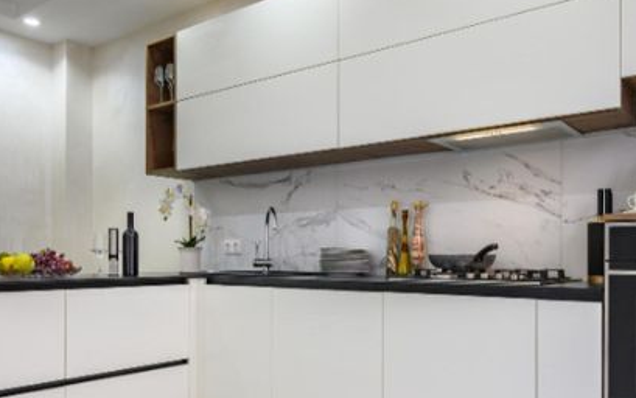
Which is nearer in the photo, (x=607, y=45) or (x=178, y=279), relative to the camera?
(x=607, y=45)

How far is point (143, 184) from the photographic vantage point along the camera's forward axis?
14.5 ft

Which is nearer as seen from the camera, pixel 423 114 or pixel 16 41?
pixel 423 114

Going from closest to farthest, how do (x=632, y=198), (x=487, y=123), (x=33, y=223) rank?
(x=632, y=198)
(x=487, y=123)
(x=33, y=223)

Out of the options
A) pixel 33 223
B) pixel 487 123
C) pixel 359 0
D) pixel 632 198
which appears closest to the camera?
pixel 632 198

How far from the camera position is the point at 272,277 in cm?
289

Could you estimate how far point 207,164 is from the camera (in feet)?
11.1

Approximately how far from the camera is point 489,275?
2272mm

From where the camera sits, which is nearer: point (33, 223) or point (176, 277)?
point (176, 277)

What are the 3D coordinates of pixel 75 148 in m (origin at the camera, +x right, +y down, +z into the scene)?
(-1.84, -0.38, 4.75)

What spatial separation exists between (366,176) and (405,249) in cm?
52

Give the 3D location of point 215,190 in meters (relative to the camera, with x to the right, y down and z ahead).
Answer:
(-0.66, -0.05, 3.98)

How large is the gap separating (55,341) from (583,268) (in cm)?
220

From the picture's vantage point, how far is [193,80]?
3.50 m

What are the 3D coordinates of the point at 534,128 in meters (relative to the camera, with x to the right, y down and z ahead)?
(0.85, -0.28, 2.27)

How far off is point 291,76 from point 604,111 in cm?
152

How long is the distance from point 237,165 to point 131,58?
1.79 meters

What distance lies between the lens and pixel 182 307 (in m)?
3.04

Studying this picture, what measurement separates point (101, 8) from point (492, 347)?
3.47 metres

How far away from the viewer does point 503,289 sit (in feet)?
6.48

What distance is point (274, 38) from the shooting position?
3092 millimetres

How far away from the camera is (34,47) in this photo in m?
4.84

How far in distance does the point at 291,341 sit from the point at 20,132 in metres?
3.16
